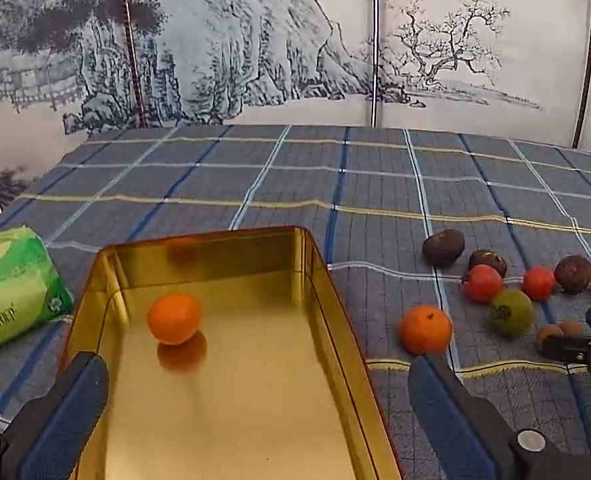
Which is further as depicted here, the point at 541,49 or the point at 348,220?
the point at 541,49

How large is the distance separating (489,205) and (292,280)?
28.2 centimetres

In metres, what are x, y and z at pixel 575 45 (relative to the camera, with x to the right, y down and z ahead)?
(0.618, -0.416, 0.668)

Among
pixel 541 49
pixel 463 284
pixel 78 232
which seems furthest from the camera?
pixel 541 49

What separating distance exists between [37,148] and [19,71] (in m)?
0.201

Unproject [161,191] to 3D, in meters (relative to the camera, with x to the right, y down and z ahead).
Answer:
(-0.170, -0.062, 0.504)

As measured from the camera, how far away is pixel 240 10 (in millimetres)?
707

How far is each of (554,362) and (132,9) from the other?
870mm

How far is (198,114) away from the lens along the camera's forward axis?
0.826 metres

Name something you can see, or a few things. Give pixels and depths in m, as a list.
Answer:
- tin [386,446]: 0.180 m
- orange [174,318]: 0.281 m

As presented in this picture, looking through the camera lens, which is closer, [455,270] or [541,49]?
[455,270]

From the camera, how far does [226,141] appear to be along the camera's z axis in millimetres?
653

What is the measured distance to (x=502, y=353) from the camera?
0.281 meters

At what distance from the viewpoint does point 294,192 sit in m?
0.495

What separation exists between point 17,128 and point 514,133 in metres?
1.154

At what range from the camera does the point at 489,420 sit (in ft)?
0.254

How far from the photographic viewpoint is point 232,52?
755 mm

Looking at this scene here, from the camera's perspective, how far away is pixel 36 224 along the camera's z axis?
0.441 m
